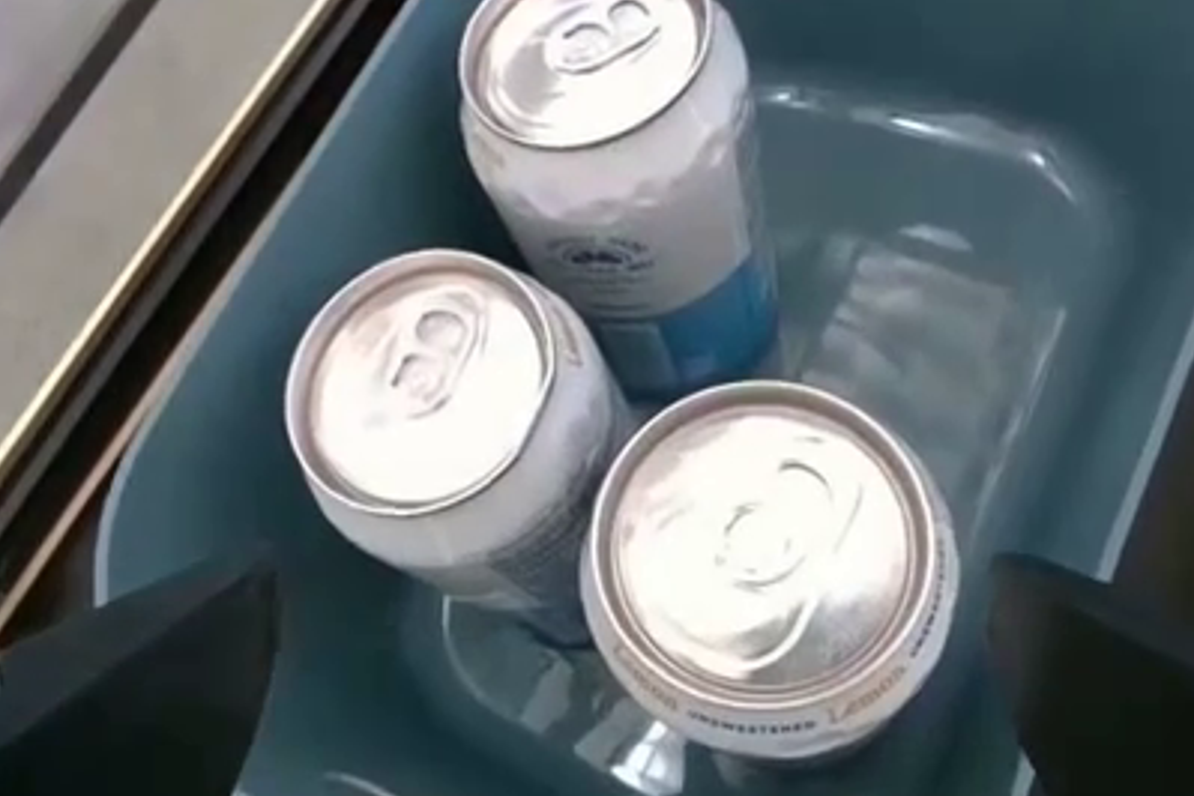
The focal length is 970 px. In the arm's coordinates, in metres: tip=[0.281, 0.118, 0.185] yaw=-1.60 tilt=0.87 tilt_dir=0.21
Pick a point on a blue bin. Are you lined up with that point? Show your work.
Blue bin: pixel (1039, 52)
Going straight down, the gripper lands at: (702, 697)
Error right in the picture ~ 0.099 m
Error up in the picture ~ 0.184 m
Picture right, in the arm's axes = (cos(yaw), sin(yaw)) = (cos(-1.60), sin(-1.60)) = (-0.029, -1.000)
Picture up, in the arm's axes = (-sin(yaw), cos(yaw)) = (1.000, -0.029)
Move = error right * picture right + error up * picture up = 0.099 * (-0.029, -1.000) + 0.184 * (1.000, -0.029) = (0.181, -0.104) m
Goal = tip + move = (0.281, 0.118) + (0.181, -0.104) = (0.462, 0.014) m
Distance to move = sqrt(0.181**2 + (-0.104)**2) = 0.209 m
Lined up (within 0.02 m)? 0.209 >= 0.02, so no
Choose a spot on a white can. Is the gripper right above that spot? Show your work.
White can: pixel (456, 405)
Going straight down, the gripper lands at: (702, 697)
Error right in the picture ~ -0.042 m
Error up in the picture ~ 0.054 m
Picture right, in the arm's axes = (cos(yaw), sin(yaw)) = (cos(-1.60), sin(-1.60)) = (-0.029, -1.000)
Picture up, in the arm's axes = (-sin(yaw), cos(yaw)) = (1.000, -0.029)
Move = error right * picture right + error up * picture up = -0.042 * (-0.029, -1.000) + 0.054 * (1.000, -0.029) = (0.055, 0.040) m
Goal = tip + move = (0.281, 0.118) + (0.055, 0.040) = (0.336, 0.158) m
Distance to move = sqrt(0.055**2 + 0.040**2) = 0.068 m
Lined up (within 0.02 m)? 0.068 >= 0.02, so no
